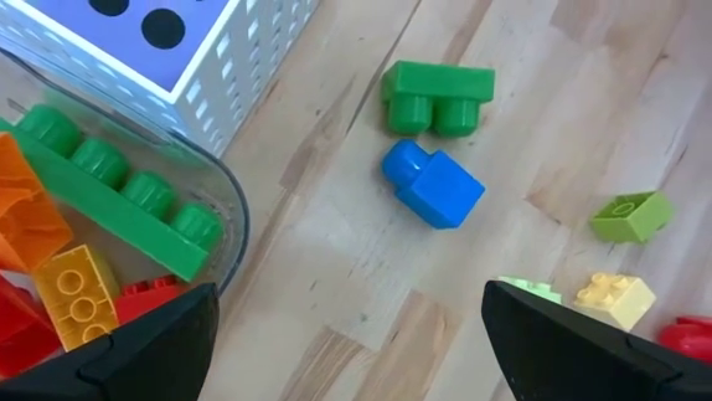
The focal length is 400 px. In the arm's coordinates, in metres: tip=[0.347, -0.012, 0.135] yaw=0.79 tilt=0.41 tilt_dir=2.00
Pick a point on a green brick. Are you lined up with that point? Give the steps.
Green brick: pixel (628, 222)
Where the gripper would land: (300, 264)
Gap right in the image ≈ 0.210 m
Gap up in the image ≈ 0.027 m
Image right, in the arm's axes = (cos(yaw), sin(yaw)) = (cos(0.79), sin(0.79)) = (0.704, 0.710)
Image up, in the arm's axes = (-sin(yaw), cos(yaw)) = (-0.710, 0.704)
Move = gap right × image right + gap up × image up = 0.210 × (0.704, 0.710) + 0.027 × (-0.710, 0.704) = (0.129, 0.168) m
Target = tip + move = (0.347, -0.012) + (0.129, 0.168) = (0.476, 0.156) m
Distance to move = √(0.129² + 0.168²) = 0.212 m
Lined up (within 0.02 m)? 0.212 ≥ 0.02, so no
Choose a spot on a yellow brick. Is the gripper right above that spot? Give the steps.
Yellow brick: pixel (617, 298)
Where the gripper would land: (300, 264)
Gap right in the image ≈ 0.201 m
Gap up in the image ≈ -0.023 m
Image right, in the arm's axes = (cos(yaw), sin(yaw)) = (cos(0.79), sin(0.79)) = (0.704, 0.710)
Image up, in the arm's axes = (-sin(yaw), cos(yaw)) = (-0.710, 0.704)
Move = gap right × image right + gap up × image up = 0.201 × (0.704, 0.710) + (-0.023) × (-0.710, 0.704) = (0.158, 0.127) m
Target = tip + move = (0.347, -0.012) + (0.158, 0.127) = (0.505, 0.115) m
Distance to move = √(0.158² + 0.127²) = 0.203 m
Lined up (within 0.02 m)? 0.203 ≥ 0.02, so no
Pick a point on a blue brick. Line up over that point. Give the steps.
Blue brick: pixel (437, 188)
Where the gripper would land: (300, 264)
Gap right in the image ≈ 0.079 m
Gap up in the image ≈ 0.046 m
Image right, in the arm's axes = (cos(yaw), sin(yaw)) = (cos(0.79), sin(0.79)) = (0.704, 0.710)
Image up, in the arm's axes = (-sin(yaw), cos(yaw)) = (-0.710, 0.704)
Move = gap right × image right + gap up × image up = 0.079 × (0.704, 0.710) + 0.046 × (-0.710, 0.704) = (0.023, 0.088) m
Target = tip + move = (0.347, -0.012) + (0.023, 0.088) = (0.370, 0.076) m
Distance to move = √(0.023² + 0.088²) = 0.091 m
Lined up before moving (within 0.02 m)? 0.091 ≥ 0.02, so no
